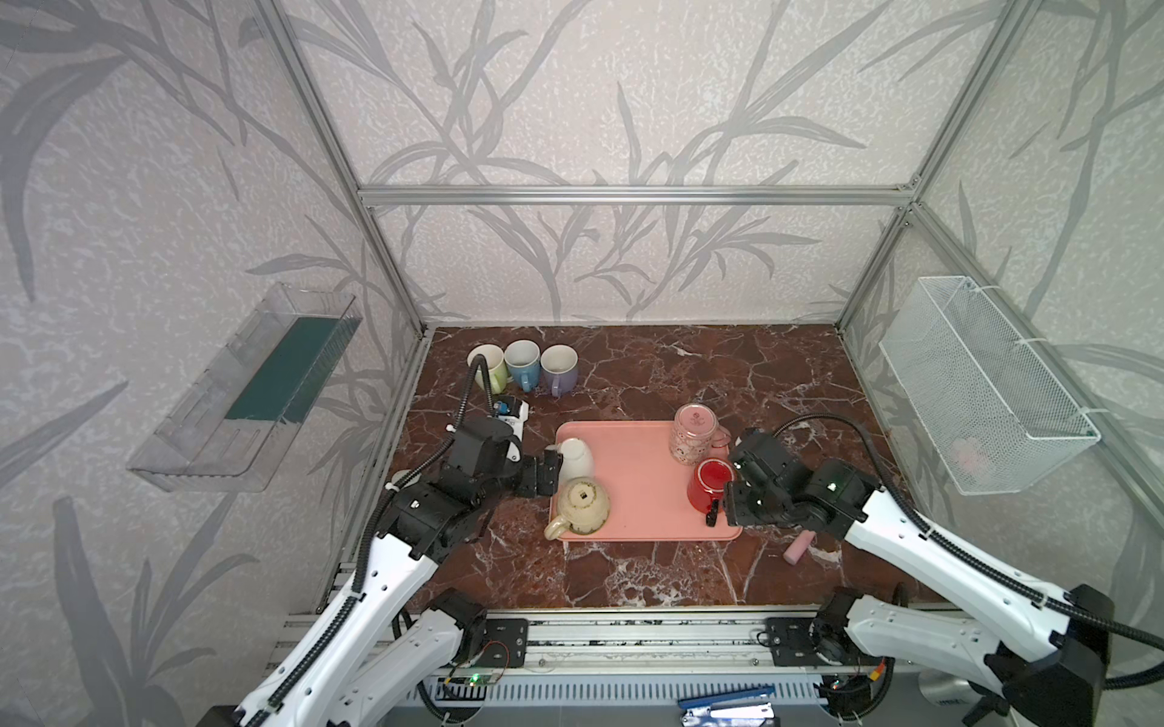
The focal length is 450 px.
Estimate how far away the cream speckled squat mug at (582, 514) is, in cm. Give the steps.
Actual size ≈ 9.4 cm
Endpoints: (558, 505), (606, 522)
Size in the image = √((606 - 558)² + (522 - 505)²) = 51 px
Depth = focal length · actual size / size in the image = 450 · 9.4 / 51 = 82.9 cm
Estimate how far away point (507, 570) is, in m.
0.83
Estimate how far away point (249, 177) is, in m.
0.71
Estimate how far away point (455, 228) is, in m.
1.05
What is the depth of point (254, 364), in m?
0.72
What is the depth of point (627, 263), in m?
1.13
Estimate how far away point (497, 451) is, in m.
0.55
